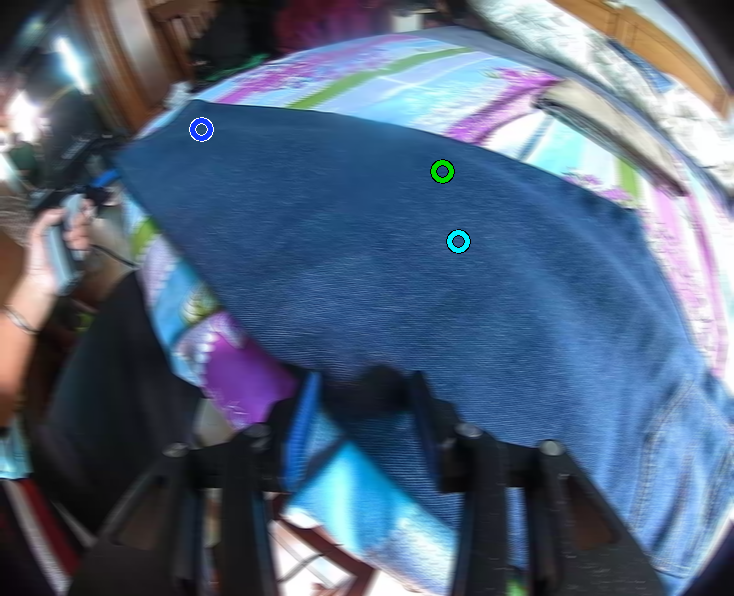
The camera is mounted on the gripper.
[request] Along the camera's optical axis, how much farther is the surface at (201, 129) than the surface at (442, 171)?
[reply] That's about 0.084 meters.
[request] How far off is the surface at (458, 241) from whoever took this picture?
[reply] Close to 0.145 meters.
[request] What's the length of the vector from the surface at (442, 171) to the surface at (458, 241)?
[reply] ~0.060 meters
